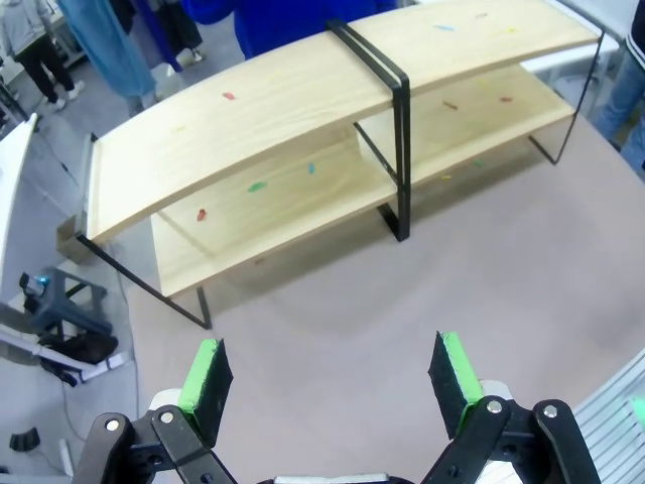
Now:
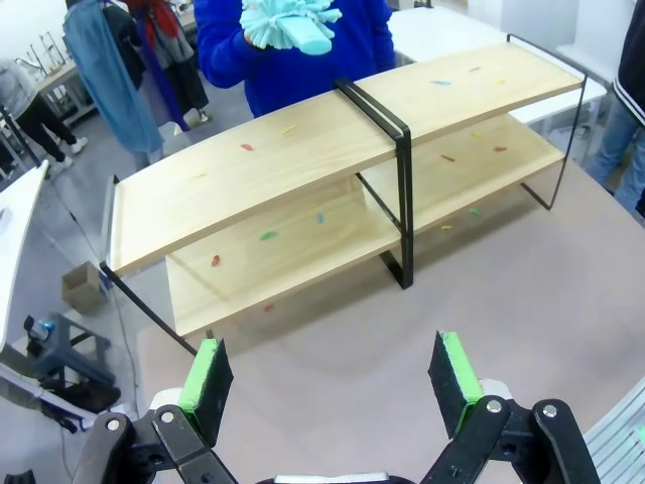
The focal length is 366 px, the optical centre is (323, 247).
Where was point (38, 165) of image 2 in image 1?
[27, 120]
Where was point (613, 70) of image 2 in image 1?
[626, 25]
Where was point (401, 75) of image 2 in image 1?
[401, 17]
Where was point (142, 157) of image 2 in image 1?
[135, 101]
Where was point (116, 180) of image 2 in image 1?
[94, 138]
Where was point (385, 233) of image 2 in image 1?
[381, 185]
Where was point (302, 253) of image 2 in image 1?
[293, 206]
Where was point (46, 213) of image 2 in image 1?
[39, 164]
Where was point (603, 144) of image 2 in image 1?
[611, 98]
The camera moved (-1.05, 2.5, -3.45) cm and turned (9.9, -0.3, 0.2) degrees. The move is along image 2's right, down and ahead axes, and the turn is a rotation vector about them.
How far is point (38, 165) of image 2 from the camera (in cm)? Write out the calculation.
Match in image 1: (27, 120)
Lens distortion: too large to triangulate
Estimated depth ≈ 149.0 cm
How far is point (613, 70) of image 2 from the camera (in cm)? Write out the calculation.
Match in image 1: (626, 25)
Lens distortion: too large to triangulate
Estimated depth ≈ 124.3 cm
